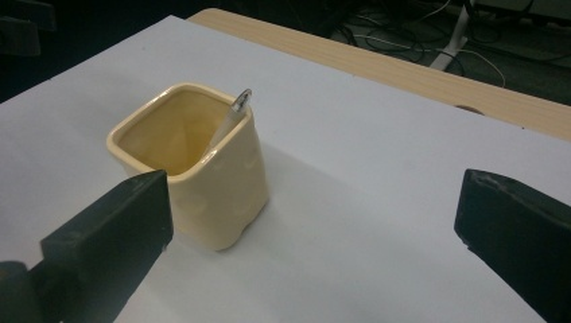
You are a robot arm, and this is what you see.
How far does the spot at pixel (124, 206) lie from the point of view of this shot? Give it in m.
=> 0.067
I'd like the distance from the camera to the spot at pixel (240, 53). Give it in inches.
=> 18.2
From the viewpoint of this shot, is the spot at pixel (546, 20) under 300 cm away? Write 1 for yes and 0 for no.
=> 1
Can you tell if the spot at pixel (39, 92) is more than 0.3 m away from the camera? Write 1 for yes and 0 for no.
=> 1
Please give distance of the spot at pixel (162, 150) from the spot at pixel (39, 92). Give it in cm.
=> 35.1
